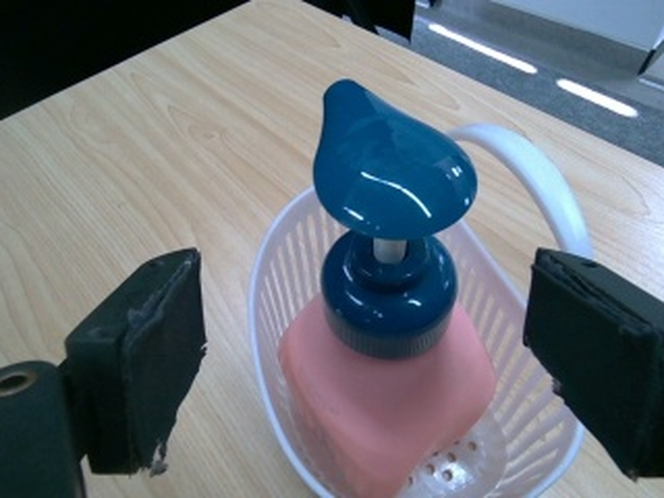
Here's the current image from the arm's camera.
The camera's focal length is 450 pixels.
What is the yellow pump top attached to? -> The pump top is blue; it's on a pink bottle.
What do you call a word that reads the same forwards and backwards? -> A palindrome
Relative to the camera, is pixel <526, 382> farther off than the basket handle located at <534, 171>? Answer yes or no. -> Yes
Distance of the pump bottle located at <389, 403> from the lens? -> About 0.135 m
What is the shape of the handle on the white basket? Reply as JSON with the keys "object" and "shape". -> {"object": "basket handle", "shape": "curved arch"}
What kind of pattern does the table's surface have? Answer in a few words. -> Light wood grain
